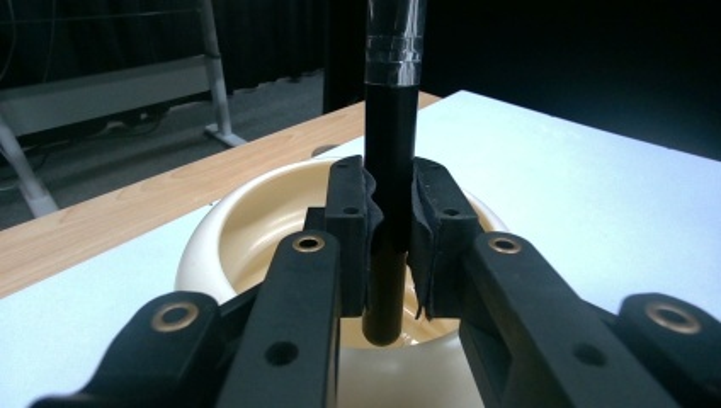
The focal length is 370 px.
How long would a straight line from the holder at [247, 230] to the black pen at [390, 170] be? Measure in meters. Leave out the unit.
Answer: 0.057
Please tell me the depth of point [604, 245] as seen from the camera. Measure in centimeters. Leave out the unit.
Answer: 26.7
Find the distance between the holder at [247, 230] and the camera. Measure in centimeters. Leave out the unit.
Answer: 12.7
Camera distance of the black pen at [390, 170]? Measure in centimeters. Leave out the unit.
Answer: 9.9
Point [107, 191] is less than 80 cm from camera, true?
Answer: no
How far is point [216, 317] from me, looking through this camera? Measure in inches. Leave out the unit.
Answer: 2.4
